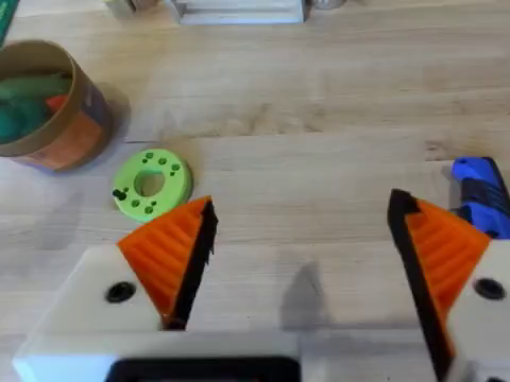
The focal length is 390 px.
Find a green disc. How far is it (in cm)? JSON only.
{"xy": [153, 163], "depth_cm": 46.2}
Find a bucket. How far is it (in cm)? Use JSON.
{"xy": [68, 141], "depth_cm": 43.7}
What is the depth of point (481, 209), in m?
0.388
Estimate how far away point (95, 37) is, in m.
0.577
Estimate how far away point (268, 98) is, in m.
0.504
